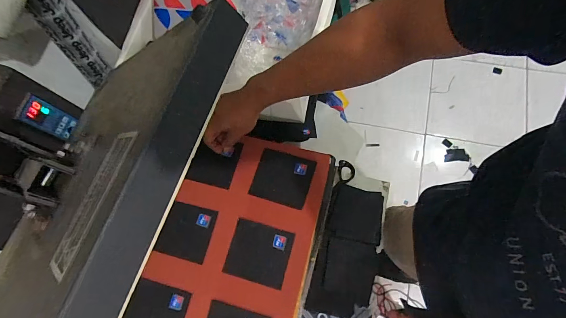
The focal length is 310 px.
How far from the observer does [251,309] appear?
47.4cm

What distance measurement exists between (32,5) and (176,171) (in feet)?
1.576

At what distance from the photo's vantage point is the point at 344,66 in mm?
375

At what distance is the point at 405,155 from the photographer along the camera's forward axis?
4.194 feet

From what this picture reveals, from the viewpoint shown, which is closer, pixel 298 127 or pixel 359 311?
pixel 359 311

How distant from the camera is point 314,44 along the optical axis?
398 mm

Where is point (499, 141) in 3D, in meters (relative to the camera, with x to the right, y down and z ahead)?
(0.876, -0.071, 1.235)

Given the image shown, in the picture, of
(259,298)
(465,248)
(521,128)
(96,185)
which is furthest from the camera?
(521,128)

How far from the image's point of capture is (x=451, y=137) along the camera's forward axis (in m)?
1.290

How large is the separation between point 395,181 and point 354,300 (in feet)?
2.463

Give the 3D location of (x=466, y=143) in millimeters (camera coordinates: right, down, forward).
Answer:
(760, -63, 1265)

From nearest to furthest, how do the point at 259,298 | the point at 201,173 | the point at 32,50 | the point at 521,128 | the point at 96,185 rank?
the point at 96,185 < the point at 259,298 < the point at 201,173 < the point at 32,50 < the point at 521,128

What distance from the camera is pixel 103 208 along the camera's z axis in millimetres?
225

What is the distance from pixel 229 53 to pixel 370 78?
0.208m

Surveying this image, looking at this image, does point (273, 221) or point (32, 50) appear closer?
point (273, 221)

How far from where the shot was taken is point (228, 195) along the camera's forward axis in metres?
0.538

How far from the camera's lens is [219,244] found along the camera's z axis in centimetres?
51.1

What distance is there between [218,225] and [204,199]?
53 mm

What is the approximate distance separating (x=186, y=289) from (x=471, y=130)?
4.150 ft

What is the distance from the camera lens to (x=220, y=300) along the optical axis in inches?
18.92

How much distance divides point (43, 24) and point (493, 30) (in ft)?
2.174

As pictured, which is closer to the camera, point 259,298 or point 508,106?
point 259,298

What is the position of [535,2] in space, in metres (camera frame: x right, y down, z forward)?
(0.194, -0.121, 0.235)
